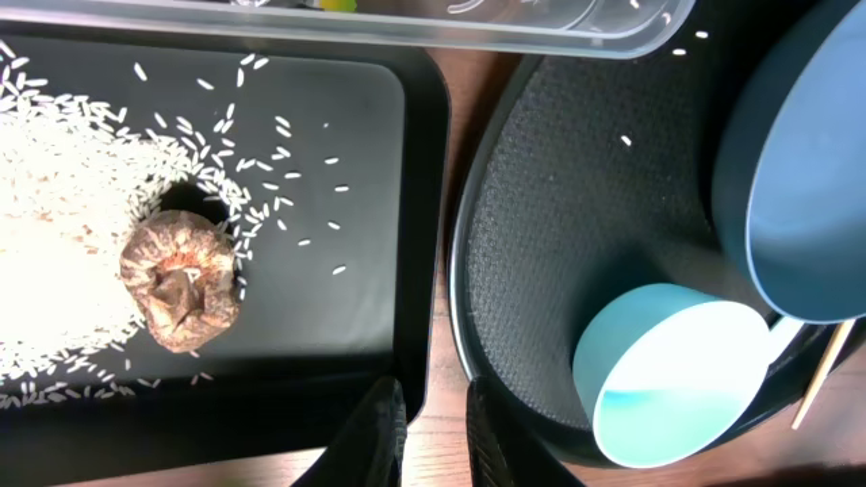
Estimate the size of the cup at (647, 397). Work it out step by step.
Real size ≈ 11.5 cm
Edge pixels: (608, 456), (714, 296)
Size in the image = √((714 − 608)² + (456 − 296)²) = 192 px
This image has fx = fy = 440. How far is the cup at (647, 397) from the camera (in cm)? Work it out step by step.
Depth = focal length × real size ÷ size in the image = 440 × 11.5 ÷ 192 = 26.4 cm
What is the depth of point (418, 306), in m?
0.23
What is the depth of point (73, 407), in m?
0.21
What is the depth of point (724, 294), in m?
0.30
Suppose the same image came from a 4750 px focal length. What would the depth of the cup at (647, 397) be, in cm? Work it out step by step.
Depth = focal length × real size ÷ size in the image = 4750 × 11.5 ÷ 192 = 284.5 cm
